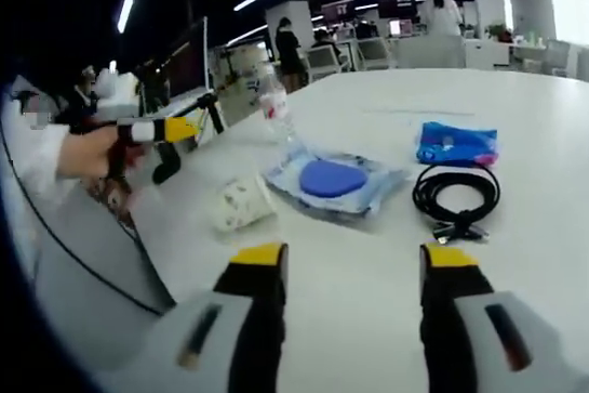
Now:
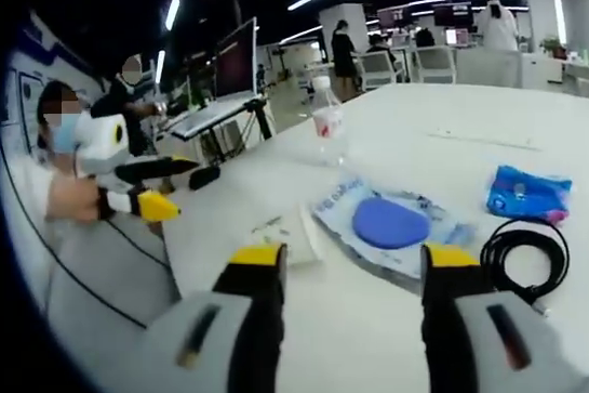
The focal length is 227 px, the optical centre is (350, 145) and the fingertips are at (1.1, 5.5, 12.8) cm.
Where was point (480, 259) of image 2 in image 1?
[412, 197]
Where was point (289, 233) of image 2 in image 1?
[245, 190]
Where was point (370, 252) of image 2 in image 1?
[316, 201]
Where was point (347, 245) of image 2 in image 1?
[295, 197]
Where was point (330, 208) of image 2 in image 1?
[279, 174]
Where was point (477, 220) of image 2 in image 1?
[408, 168]
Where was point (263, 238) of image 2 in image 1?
[224, 198]
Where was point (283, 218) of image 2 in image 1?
[239, 177]
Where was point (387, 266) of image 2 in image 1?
[331, 209]
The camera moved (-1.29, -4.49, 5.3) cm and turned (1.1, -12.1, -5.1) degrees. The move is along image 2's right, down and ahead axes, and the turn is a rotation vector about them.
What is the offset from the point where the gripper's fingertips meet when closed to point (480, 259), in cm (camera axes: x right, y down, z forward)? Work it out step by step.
Same point in image 1: (412, 197)
Lens distortion: too large to triangulate
Depth ~ 18.6 cm
Right of the camera ~ 13.5 cm
Down from the camera ~ 11.8 cm
Offset = (right, down, depth) - fingertips = (13.5, 11.8, 18.6) - (1.1, 5.5, 12.8) = (12.4, 6.3, 5.8) cm
Is that point where the fingertips would close? no
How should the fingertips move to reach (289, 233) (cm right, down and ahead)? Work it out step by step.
Same point in image 1: (245, 190)
Lens distortion: too large to triangulate
Depth ~ 22.0 cm
Right of the camera ~ -6.4 cm
Down from the camera ~ 9.3 cm
Offset = (right, down, depth) - fingertips = (-6.4, 9.3, 22.0) - (1.1, 5.5, 12.8) = (-7.5, 3.8, 9.2) cm
Is that point where the fingertips would close? no
